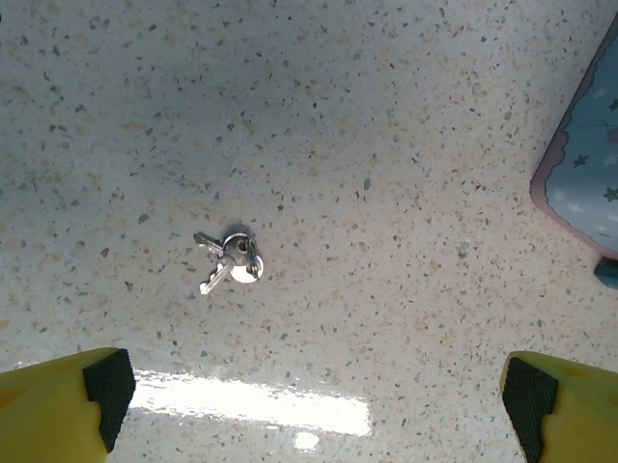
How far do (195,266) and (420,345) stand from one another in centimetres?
11.8

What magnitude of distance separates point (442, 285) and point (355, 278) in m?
0.049

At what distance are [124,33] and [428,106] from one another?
13.0 cm

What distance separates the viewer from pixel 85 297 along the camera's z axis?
141 millimetres

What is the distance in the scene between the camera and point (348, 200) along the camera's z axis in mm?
169

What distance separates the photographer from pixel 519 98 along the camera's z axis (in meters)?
0.190

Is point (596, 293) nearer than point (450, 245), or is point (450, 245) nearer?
point (450, 245)

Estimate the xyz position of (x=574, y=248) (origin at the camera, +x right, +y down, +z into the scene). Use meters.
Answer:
(0.153, 0.010, 0.214)

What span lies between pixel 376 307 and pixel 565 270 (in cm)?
12.2

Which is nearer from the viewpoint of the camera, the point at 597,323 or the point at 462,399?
the point at 462,399

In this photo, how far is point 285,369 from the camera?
6.68 inches

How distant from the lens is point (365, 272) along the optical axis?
0.576ft

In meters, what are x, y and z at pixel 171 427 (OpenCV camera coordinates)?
(-0.058, 0.083, 0.157)

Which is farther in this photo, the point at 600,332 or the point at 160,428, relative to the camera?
the point at 600,332

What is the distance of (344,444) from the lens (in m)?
0.184

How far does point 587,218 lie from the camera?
187mm

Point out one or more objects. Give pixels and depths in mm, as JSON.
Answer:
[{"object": "key", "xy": [229, 260], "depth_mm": 154}]

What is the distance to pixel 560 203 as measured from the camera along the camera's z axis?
0.622ft
